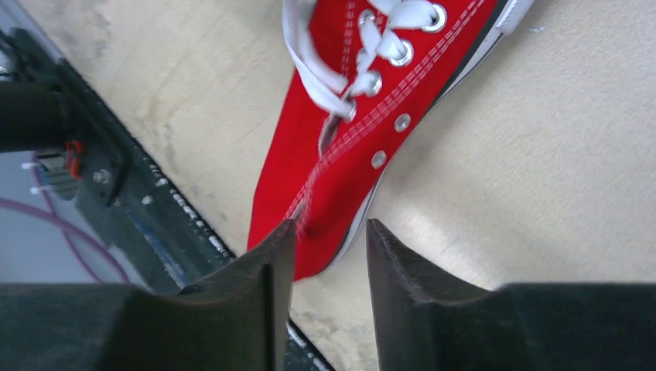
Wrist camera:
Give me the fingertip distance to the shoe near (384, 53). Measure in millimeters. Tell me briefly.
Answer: The gap between the jaw tips and the shoe near (384, 53) is about 74 mm.
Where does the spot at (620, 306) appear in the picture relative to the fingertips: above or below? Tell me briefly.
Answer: In the picture, the spot at (620, 306) is below the fingertips.
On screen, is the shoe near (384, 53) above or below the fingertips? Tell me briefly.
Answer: In the image, the shoe near (384, 53) is above the fingertips.
